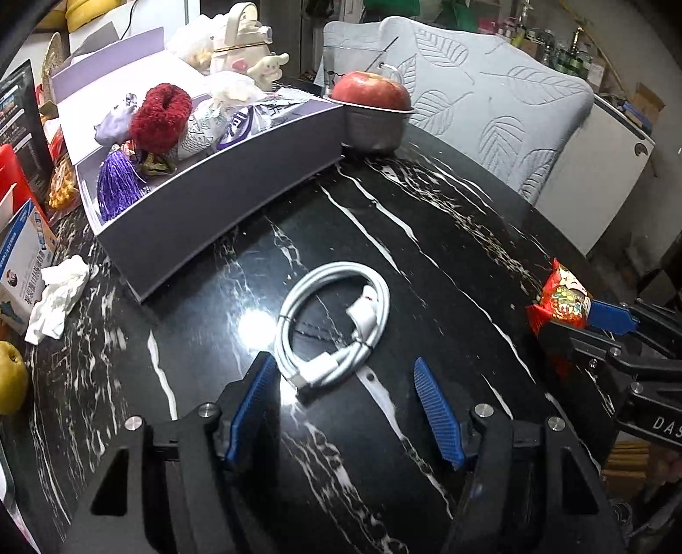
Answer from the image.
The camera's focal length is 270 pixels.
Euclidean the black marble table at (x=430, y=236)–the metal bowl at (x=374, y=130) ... 12.0 centimeters.
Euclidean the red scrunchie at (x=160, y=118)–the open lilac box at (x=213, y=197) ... 13.1 centimeters.
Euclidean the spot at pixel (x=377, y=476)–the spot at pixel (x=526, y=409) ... 9.0 centimeters.
